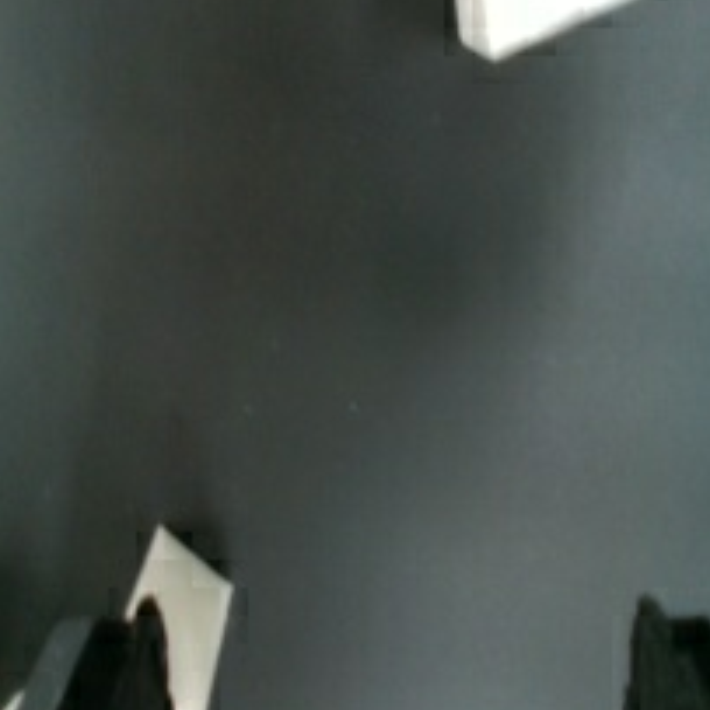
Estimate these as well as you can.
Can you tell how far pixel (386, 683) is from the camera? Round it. ~16 centimeters.
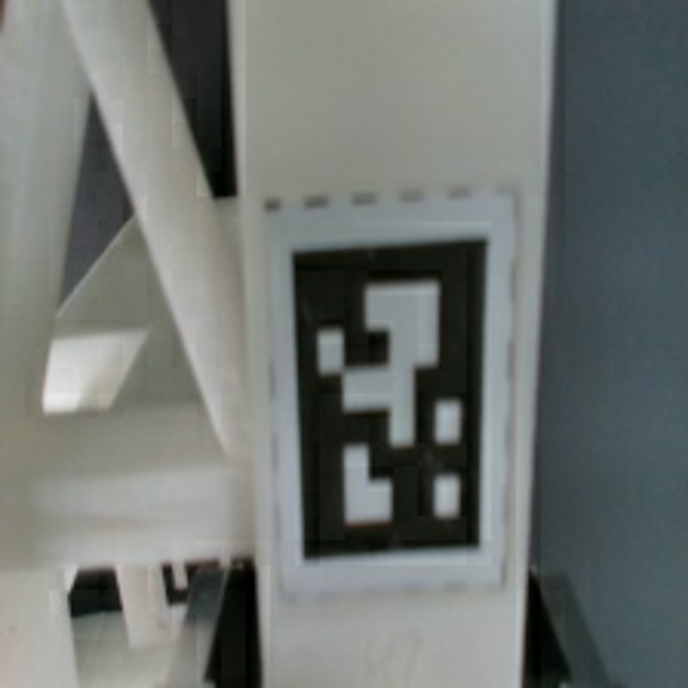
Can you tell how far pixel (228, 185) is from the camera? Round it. ~19 centimeters.
